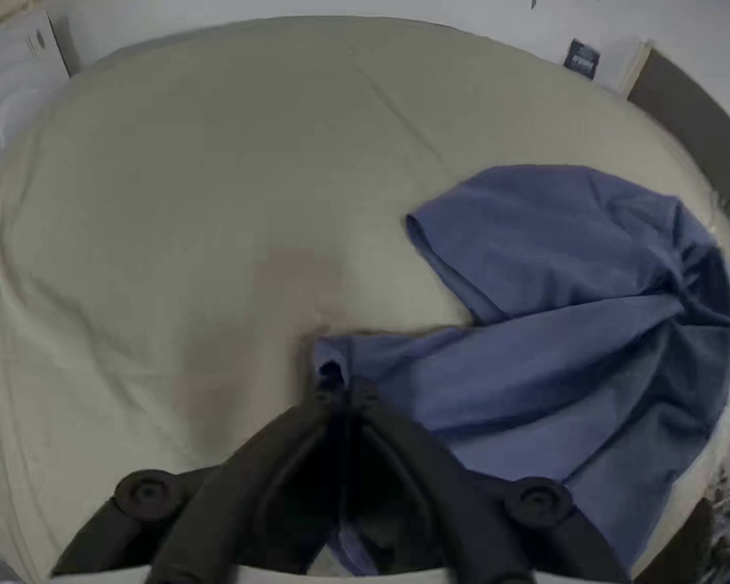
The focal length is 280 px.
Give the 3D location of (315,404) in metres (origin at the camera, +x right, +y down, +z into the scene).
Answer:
(-0.017, 0.039, 0.092)

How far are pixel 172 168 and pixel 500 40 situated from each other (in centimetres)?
104.2

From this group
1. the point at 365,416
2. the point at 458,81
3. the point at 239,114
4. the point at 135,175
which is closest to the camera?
the point at 365,416

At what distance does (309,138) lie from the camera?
7.53 inches

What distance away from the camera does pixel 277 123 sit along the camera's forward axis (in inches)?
7.81

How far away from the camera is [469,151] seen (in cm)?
20.7

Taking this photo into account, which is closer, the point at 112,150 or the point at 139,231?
the point at 139,231

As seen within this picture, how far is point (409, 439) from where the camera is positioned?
74 mm

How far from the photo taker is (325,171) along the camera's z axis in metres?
0.176

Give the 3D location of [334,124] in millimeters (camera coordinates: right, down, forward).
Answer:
(-24, -137, 202)

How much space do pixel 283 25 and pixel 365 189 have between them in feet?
1.987

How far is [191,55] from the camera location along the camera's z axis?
0.304 m

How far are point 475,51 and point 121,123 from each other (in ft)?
2.103

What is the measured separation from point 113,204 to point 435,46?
567 mm

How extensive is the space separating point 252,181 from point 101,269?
11.9 cm

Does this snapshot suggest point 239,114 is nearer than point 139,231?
No

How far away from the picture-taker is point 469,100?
26.0 cm

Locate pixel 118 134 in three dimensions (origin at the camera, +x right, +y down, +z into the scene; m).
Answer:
(-0.262, -0.161, 0.185)

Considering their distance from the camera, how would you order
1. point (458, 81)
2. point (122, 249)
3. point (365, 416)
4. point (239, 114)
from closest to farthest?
point (365, 416) < point (122, 249) < point (239, 114) < point (458, 81)

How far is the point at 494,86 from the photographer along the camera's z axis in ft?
0.997

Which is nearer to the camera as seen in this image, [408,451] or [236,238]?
[408,451]

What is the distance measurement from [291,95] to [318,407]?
0.274m

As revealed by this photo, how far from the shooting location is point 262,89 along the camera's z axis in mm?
229
